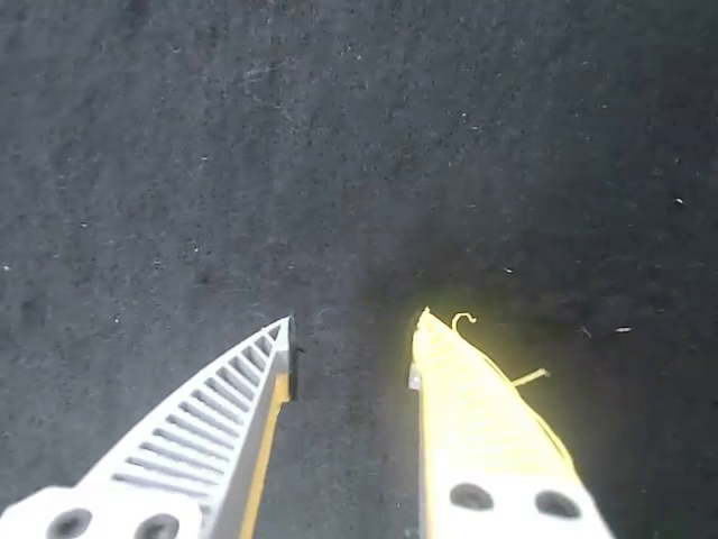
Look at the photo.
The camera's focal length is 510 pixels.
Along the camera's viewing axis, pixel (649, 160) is 14.5 centimetres out.
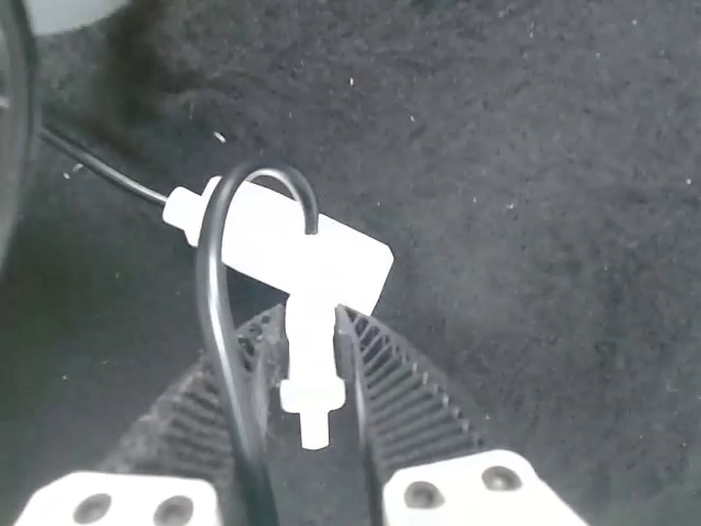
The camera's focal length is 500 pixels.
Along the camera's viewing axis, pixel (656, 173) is 14.8 centimetres out.
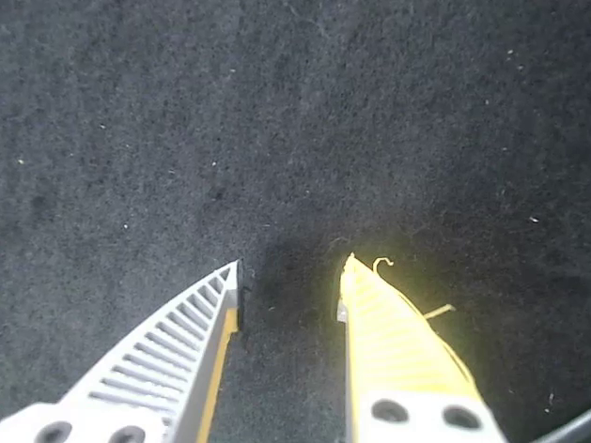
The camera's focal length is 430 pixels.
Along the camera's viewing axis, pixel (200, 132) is 12.7 centimetres out.
